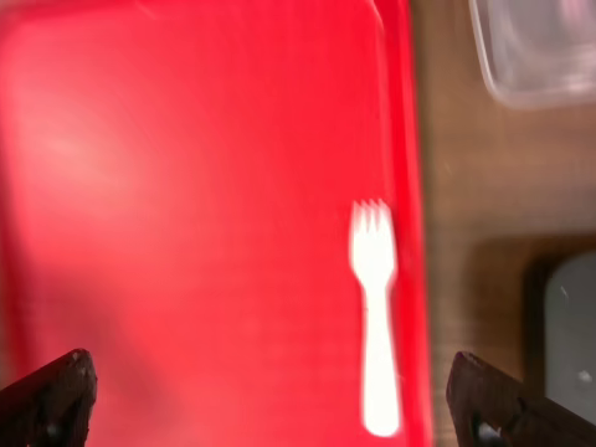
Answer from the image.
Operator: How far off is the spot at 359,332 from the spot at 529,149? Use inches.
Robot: 6.4 in
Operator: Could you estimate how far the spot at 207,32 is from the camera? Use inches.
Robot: 10.6 in
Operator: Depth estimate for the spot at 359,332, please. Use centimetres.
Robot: 28.1 cm
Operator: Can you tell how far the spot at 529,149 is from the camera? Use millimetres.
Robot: 267 mm
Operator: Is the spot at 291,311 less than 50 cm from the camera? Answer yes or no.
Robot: Yes
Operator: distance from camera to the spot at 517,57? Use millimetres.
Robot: 258 mm
